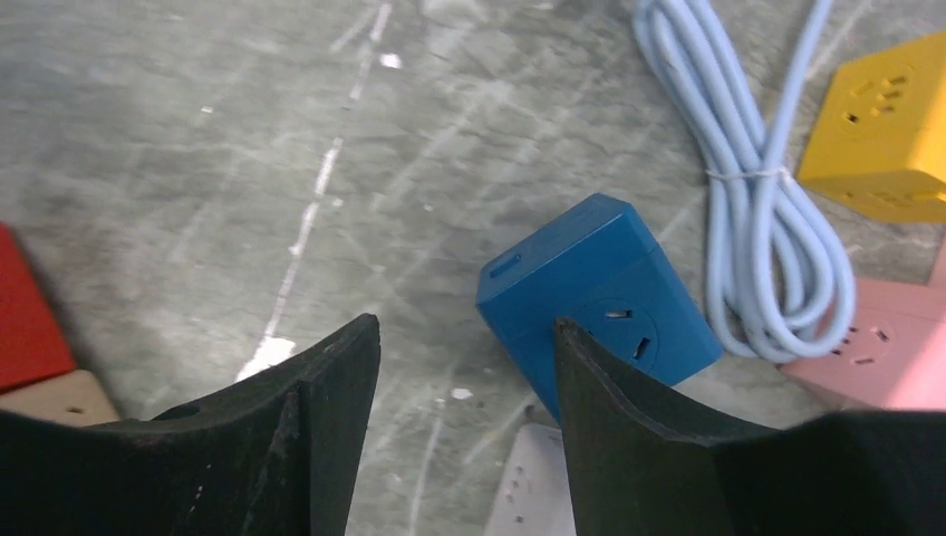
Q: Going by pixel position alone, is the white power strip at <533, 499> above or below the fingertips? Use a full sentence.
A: In the photo, the white power strip at <533, 499> is below the fingertips.
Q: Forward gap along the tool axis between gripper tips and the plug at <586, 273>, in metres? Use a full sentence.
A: The approach depth from the fingertips to the plug at <586, 273> is about 0.016 m.
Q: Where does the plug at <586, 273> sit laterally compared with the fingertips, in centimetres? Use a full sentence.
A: The sideways correction needed to align the end effector with the plug at <586, 273> is 3.9 cm right.
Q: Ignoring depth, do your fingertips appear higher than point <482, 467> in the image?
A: Yes.
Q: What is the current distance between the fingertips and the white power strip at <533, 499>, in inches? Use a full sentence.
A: The separation between the fingertips and the white power strip at <533, 499> measures 4.8 in.
